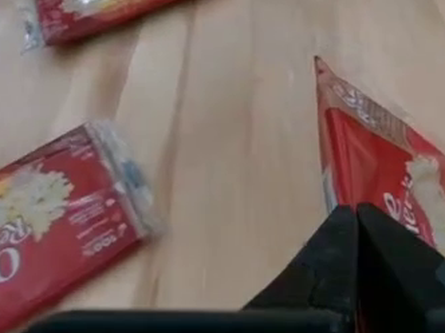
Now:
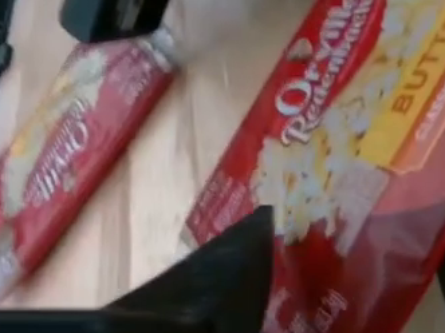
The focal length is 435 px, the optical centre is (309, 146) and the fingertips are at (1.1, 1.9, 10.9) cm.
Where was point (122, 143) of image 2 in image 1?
[65, 291]
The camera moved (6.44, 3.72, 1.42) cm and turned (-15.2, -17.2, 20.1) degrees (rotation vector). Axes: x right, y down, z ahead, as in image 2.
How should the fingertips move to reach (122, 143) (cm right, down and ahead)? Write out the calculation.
Same point in image 1: (65, 291)
Lens distortion: small
Corrected for the turn = (65, 291) rotated by (15.2, 17.2, -20.1) degrees = (258, 206)
Parallax in x = 258 - 122 = 136 px
Pixels from centre = 258 - 309 = -51 px
Depth = (focal length * move right - pixels from centre * move ahead) / parallax = (435 * 6.44 - (-51) * 1.42) / 136 = (2801.4 - (-72.42)) / 136 = 2873.82 / 136 = 21.1 cm
Right of the camera = (x - centre x) * depth / focal length = (122 - 309) * 21.1 / 435 = -9.1 cm
Down from the camera = (y - centre y) * depth / focal length = (143 - 146) * 21.1 / 435 = -0.1 cm
From the fingertips = (right, down, depth) - fingertips = (-9.1, -0.1, 21.1) - (1.1, 1.9, 10.9) = (-10.2, -2.0, 10.2) cm
Between the fingers? no
